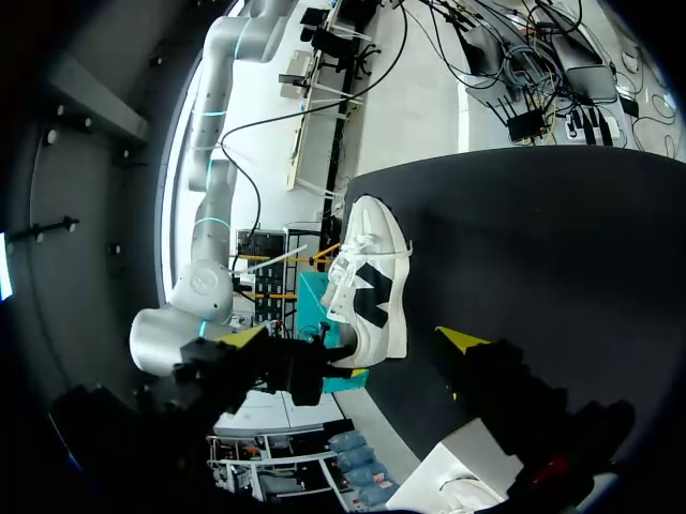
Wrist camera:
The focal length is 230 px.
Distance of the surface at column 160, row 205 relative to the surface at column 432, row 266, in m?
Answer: roughly 3.237 metres
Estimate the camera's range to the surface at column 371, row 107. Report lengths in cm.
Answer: roughly 236.3 centimetres
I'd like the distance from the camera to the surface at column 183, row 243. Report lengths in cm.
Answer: roughly 263.0 centimetres
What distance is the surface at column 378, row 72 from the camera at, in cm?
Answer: roughly 216.1 centimetres
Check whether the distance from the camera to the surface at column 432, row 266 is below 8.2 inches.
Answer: no
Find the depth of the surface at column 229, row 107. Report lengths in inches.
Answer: roughly 97.5 inches
